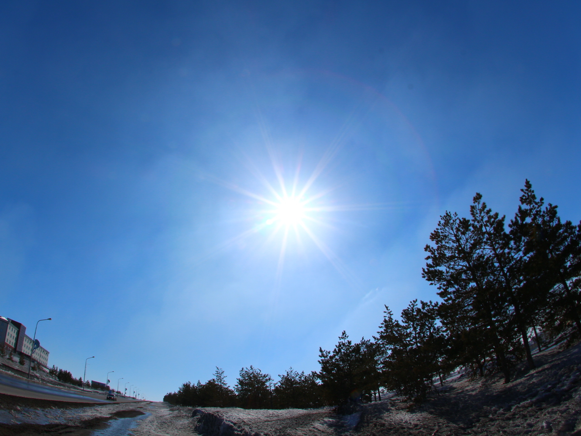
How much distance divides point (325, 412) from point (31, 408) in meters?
23.4

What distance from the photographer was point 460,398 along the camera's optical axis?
70.5 ft

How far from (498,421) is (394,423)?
6.74 m

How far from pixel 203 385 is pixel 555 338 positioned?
62020mm

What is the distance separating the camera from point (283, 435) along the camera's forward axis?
19.2m

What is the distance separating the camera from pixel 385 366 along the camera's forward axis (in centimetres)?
2663

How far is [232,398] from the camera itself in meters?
55.4

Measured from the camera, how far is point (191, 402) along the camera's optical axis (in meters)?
61.3

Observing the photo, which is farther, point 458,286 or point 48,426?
point 458,286

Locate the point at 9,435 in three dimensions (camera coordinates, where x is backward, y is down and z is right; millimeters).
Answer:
(-11814, 9333, -12091)

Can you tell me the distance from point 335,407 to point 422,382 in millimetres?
9219

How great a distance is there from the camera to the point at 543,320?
2479cm

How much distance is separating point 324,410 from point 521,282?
71.6ft

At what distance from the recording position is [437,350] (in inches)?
921

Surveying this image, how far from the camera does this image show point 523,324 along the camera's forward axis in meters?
22.6

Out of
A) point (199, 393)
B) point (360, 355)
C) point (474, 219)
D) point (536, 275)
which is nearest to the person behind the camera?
point (536, 275)

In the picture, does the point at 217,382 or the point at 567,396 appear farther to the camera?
the point at 217,382

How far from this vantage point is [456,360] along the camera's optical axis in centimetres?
2233

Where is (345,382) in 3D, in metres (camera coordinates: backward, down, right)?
(-27.00, 15.38, 5.04)

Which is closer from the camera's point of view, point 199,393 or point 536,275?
point 536,275

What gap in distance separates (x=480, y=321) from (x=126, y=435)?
2744 centimetres

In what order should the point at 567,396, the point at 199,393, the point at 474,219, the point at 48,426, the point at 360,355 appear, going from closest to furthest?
the point at 567,396, the point at 48,426, the point at 474,219, the point at 360,355, the point at 199,393

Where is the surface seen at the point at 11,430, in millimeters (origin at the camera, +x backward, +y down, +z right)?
(-12728, 9831, -12927)
